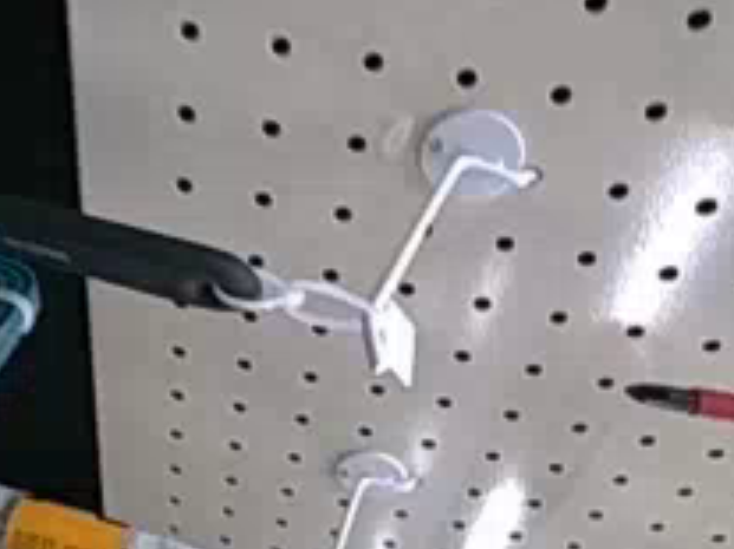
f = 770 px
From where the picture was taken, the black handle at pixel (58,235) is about 22 centimeters away.
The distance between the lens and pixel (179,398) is 35 centimeters.
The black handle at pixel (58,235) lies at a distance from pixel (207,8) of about 8 centimeters.
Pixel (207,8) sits 23 centimeters from the camera.
